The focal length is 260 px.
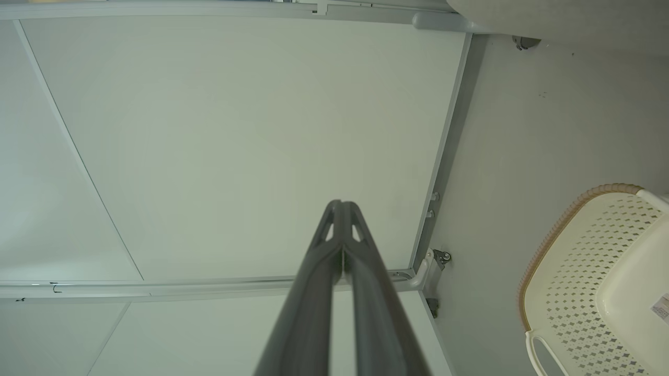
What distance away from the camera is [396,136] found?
2.718ft

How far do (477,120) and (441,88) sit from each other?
0.484 feet

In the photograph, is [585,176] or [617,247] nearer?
[617,247]

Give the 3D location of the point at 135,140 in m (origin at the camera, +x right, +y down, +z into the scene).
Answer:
(-0.605, -0.144, 0.766)

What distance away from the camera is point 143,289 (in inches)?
40.66

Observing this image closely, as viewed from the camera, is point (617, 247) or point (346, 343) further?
point (346, 343)

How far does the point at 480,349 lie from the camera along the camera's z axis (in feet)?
2.537

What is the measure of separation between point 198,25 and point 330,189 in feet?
1.978

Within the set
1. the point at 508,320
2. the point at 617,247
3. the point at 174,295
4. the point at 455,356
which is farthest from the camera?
the point at 174,295

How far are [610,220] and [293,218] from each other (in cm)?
82.2

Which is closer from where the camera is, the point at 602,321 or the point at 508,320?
the point at 602,321

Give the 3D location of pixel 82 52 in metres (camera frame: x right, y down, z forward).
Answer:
(-0.663, -0.357, 0.640)

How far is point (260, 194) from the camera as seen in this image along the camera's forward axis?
898 millimetres

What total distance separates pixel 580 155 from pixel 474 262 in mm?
448

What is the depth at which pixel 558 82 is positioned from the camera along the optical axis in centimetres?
50.5

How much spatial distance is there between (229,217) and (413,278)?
2.448 ft

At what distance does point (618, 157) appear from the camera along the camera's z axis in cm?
40.3

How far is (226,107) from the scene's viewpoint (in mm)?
745

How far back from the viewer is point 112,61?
65.8 centimetres

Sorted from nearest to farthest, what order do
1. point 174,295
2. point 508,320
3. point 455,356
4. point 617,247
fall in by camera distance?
point 617,247, point 508,320, point 455,356, point 174,295

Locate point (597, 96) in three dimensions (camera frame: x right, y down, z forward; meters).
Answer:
(0.467, -0.161, 0.433)

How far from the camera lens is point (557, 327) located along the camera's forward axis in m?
0.406

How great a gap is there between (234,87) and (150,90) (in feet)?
0.766
